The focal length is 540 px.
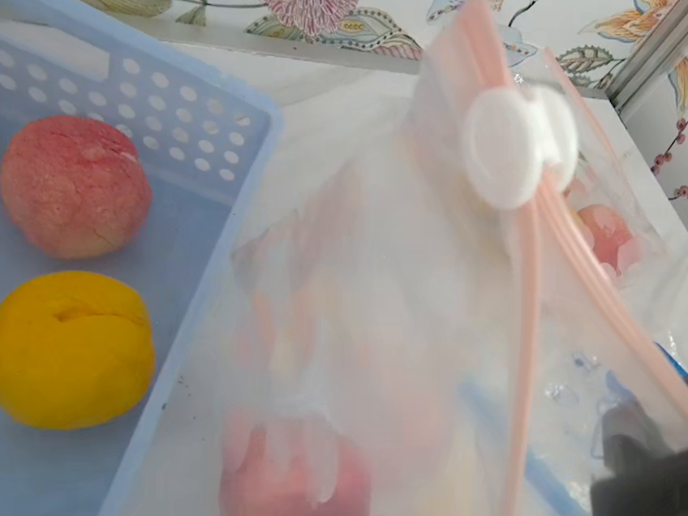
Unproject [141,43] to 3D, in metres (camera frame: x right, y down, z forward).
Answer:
(-0.102, -0.109, 0.341)

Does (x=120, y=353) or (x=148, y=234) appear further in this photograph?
(x=148, y=234)

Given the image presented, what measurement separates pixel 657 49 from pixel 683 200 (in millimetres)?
199

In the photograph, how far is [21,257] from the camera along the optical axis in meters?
0.345

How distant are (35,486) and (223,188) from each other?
18.4 centimetres

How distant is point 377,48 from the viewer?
0.589 m

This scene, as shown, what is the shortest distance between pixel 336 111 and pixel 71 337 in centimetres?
27.8

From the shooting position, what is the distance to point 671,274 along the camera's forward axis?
51.7 centimetres

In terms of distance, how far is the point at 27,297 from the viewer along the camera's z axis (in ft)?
0.923

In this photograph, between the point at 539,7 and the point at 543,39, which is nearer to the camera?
the point at 539,7

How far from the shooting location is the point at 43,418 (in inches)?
10.84

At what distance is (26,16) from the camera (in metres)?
0.342

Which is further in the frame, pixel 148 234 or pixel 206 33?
pixel 206 33

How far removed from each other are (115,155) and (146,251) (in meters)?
0.057

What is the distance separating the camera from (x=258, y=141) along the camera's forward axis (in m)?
0.354

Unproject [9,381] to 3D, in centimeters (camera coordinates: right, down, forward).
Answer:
(-12.8, 4.8, 26.8)

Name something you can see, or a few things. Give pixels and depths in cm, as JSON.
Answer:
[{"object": "blue perforated basket", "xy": [7, 52], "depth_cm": 36.0}]

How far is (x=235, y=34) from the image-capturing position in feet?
1.720
